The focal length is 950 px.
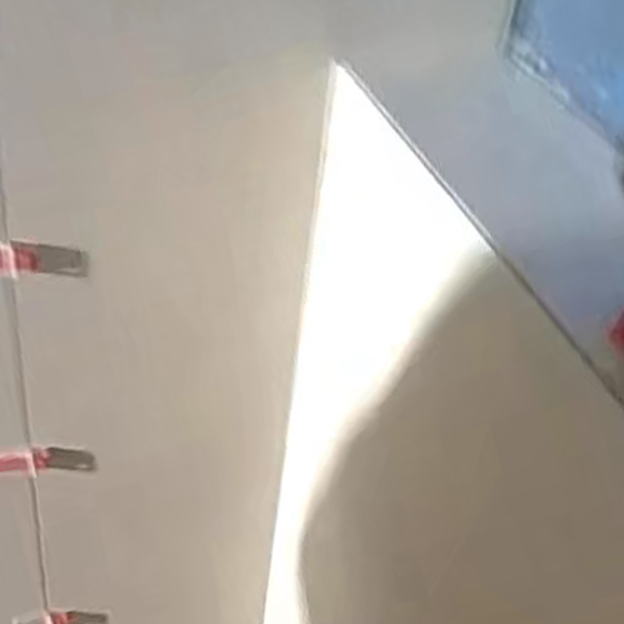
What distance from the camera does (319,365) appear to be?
1.037 metres

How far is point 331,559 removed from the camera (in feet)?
4.651

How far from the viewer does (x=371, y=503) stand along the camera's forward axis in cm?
142.4

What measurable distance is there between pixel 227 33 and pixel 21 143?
0.637ft

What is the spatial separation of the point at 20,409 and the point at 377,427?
23.56 inches

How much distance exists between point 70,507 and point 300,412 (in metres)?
0.284

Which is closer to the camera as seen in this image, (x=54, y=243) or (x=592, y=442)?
(x=54, y=243)

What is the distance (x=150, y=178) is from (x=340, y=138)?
0.176 m

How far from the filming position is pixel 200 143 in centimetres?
86.7

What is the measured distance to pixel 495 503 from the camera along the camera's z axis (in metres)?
1.348

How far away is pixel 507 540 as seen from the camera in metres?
1.335

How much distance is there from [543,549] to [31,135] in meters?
0.891

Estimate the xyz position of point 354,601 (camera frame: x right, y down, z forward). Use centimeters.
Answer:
(6.4, 43.3, 140.1)

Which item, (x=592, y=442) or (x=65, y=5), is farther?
(x=592, y=442)

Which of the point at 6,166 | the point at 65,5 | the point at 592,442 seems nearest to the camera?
the point at 65,5

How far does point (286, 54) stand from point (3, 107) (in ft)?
0.774

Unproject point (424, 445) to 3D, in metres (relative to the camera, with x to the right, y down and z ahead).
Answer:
(0.163, 0.196, 1.387)

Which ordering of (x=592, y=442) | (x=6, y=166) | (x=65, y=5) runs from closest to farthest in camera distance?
(x=65, y=5)
(x=6, y=166)
(x=592, y=442)

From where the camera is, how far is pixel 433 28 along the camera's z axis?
0.823 m

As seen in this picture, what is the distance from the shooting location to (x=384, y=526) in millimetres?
1413

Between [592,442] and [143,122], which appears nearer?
[143,122]

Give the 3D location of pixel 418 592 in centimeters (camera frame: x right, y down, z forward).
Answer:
(15.6, 41.0, 137.4)

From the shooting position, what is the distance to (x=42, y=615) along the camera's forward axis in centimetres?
114.3
